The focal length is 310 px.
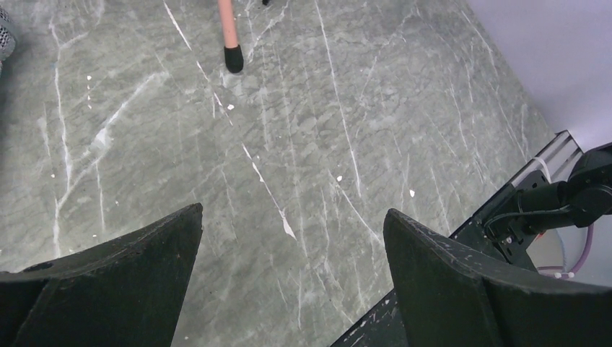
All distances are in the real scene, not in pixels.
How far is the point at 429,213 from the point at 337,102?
185 mm

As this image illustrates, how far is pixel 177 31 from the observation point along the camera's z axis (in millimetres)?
332

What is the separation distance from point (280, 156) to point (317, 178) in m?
0.048

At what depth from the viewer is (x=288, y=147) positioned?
342mm

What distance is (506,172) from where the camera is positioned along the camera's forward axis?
19.73 inches

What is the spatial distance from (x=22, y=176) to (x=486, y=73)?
2.225ft

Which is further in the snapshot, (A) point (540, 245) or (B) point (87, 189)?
(A) point (540, 245)

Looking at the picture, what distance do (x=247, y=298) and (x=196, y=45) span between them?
0.869 ft

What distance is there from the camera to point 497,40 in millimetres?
637

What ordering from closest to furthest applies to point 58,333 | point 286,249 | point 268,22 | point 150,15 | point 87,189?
point 58,333 < point 87,189 < point 286,249 < point 150,15 < point 268,22

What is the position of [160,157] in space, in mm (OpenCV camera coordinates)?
(-131, -16, 282)

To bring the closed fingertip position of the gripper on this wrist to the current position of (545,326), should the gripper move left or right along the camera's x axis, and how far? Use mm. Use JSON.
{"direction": "right", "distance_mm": 47}

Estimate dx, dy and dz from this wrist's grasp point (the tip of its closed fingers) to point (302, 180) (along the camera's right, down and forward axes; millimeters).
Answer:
(3, -12, 187)

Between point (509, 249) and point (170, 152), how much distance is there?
44.8 centimetres

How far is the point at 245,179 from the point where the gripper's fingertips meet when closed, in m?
0.170

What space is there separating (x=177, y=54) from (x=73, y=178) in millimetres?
158

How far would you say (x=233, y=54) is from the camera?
0.326 m

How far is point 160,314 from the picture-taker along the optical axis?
107mm

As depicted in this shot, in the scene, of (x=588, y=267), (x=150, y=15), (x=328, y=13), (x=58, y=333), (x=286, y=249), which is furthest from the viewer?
(x=588, y=267)

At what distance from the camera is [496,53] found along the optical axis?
62.2cm

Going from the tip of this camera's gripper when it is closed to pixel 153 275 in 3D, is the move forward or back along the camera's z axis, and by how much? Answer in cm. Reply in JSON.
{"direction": "back", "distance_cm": 4.8}

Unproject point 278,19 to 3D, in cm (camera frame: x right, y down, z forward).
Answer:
(-3.5, -20.1, 40.0)

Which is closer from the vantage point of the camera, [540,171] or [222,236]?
[222,236]

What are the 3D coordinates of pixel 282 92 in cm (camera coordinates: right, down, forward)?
(-2.7, -9.7, 36.4)

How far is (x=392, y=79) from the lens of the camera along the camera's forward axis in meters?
0.456

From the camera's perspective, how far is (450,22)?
58.4cm
